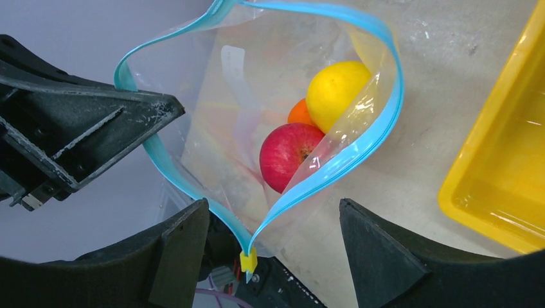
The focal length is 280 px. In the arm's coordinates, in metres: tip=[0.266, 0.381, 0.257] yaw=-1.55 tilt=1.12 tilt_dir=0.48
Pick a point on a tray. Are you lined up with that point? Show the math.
Tray: at (495, 173)
Spot straight below the gripper: (415, 199)
Error right in the picture ≈ 0.078 m
Error up in the picture ≈ 0.026 m
Picture right, in the arm's axes = (cos(yaw), sin(yaw)) = (cos(-1.55), sin(-1.55)) = (0.021, -1.000)
Picture up, in the arm's axes = (-sin(yaw), cos(yaw)) = (1.000, 0.021)
Move = error right × picture right + error up × picture up = 0.078 × (0.021, -1.000) + 0.026 × (1.000, 0.021) = (0.028, -0.077) m
Goal = tip + move = (0.266, 0.381) + (0.028, -0.077) = (0.294, 0.304) m
Length of the move = √(0.028² + (-0.077)²) = 0.082 m
Lined up (within 0.02 m)? 0.082 ≥ 0.02, so no
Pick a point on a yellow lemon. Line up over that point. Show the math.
Yellow lemon: at (334, 86)
Spot straight below the gripper: (415, 199)
Error right in the picture ≈ -0.025 m
Error up in the picture ≈ 0.104 m
Picture right, in the arm's axes = (cos(yaw), sin(yaw)) = (cos(-1.55), sin(-1.55)) = (0.021, -1.000)
Picture up, in the arm's axes = (-sin(yaw), cos(yaw)) = (1.000, 0.021)
Move = error right × picture right + error up × picture up = -0.025 × (0.021, -1.000) + 0.104 × (1.000, 0.021) = (0.103, 0.027) m
Goal = tip + move = (0.266, 0.381) + (0.103, 0.027) = (0.369, 0.408) m
Length of the move = √(0.103² + 0.027²) = 0.106 m
Lined up to begin with (within 0.02 m)? 0.106 ≥ 0.02, so no
